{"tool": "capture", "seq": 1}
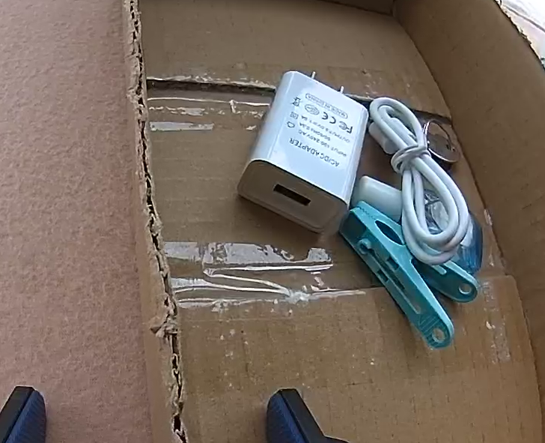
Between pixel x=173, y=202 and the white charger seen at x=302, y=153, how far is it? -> Somewhere around 0.044 m.
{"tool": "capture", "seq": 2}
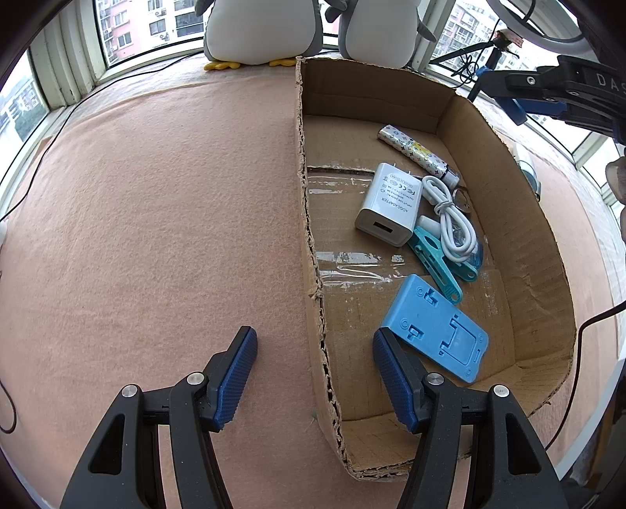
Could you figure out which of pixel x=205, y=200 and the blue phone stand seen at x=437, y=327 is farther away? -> Looks like pixel x=205, y=200.
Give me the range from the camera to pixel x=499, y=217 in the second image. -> I'd estimate 0.153 m.
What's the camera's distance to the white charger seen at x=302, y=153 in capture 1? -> It's about 0.143 m away.
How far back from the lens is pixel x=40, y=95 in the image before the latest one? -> Estimated at 0.152 m.
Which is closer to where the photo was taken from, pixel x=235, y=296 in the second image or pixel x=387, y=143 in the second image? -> Pixel x=235, y=296 in the second image is closer to the camera.
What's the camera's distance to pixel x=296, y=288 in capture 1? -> Depth: 0.144 m.
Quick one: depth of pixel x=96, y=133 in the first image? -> 0.152 m.
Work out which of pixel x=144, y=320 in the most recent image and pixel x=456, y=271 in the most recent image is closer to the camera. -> Pixel x=144, y=320 in the most recent image is nearer the lens.
